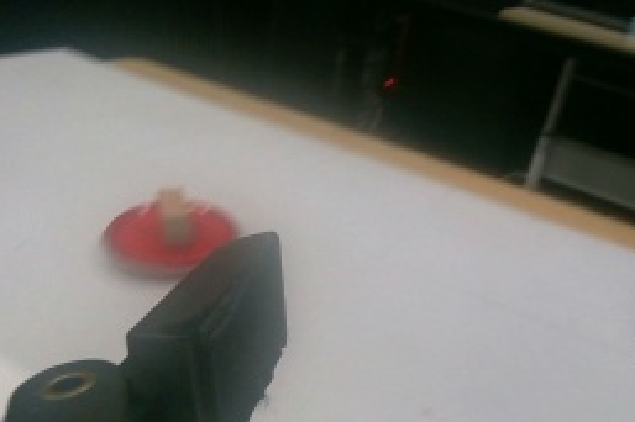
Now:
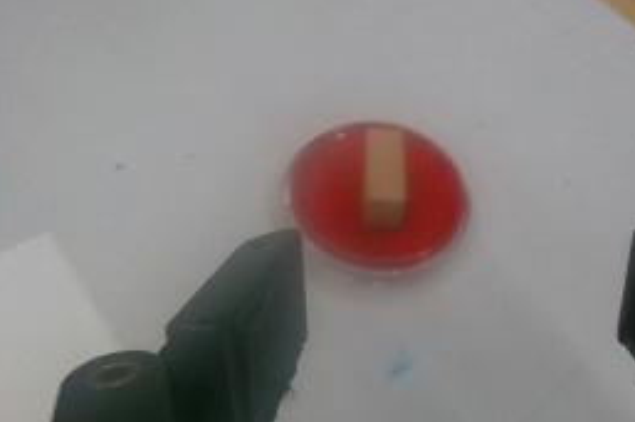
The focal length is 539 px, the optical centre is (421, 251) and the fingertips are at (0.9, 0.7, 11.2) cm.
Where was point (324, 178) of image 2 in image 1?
[139, 231]
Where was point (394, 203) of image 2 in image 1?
[182, 222]
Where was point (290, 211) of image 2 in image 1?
[115, 261]
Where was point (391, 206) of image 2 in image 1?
[181, 225]
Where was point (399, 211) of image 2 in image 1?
[188, 228]
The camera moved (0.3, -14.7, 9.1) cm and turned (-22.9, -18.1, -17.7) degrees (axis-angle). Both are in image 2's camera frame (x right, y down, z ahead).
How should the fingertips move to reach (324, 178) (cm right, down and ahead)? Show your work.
Match in image 1: (139, 231)
Lens distortion: small
Corrected for the turn = (139, 231) rotated by (22.9, 18.1, 17.7) degrees = (362, -48)
Parallax in y = -48 − 178 = -226 px
Pixels from centre = -48 − 251 = -299 px
Depth = (focal length × move down − pixels from centre × move ahead) ÷ parallax = (539 × (-14.7) − (-299) × 9.1) ÷ (-226) = (-7923.3 − (-2720.9)) ÷ (-226) = -5202.4 ÷ (-226) = 23.0 cm
Right of the camera = (x − centre x) × depth ÷ focal length = (324 − 421) × 23.0 ÷ 539 = -4.1 cm
Down from the camera = (y − centre y) × depth ÷ focal length = (178 − 251) × 23.0 ÷ 539 = -3.1 cm
From the fingertips = (right, down, depth) − fingertips = (-4.1, -3.1, 23.0) − (0.9, 0.7, 11.2) = (-5.0, -3.8, 11.8) cm
Would the fingertips close on that exact spot? no
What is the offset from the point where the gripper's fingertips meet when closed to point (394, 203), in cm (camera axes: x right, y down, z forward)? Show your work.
Match in image 1: (182, 222)
Lens distortion: small
Corrected for the turn = (182, 222) rotated by (22.9, 18.1, 17.7) degrees = (403, -49)
Parallax in y = -49 − 203 = -252 px
Pixels from centre = -49 − 251 = -300 px
Depth = (focal length × move down − pixels from centre × move ahead) ÷ parallax = (539 × (-14.7) − (-300) × 9.1) ÷ (-252) = (-7923.3 − (-2730)) ÷ (-252) = -5193.3 ÷ (-252) = 20.6 cm
Right of the camera = (x − centre x) × depth ÷ focal length = (394 − 421) × 20.6 ÷ 539 = -1.0 cm
Down from the camera = (y − centre y) × depth ÷ focal length = (203 − 251) × 20.6 ÷ 539 = -1.8 cm
From the fingertips = (right, down, depth) − fingertips = (-1.0, -1.8, 20.6) − (0.9, 0.7, 11.2) = (-1.9, -2.5, 9.4) cm
Would the fingertips close on that exact spot? no
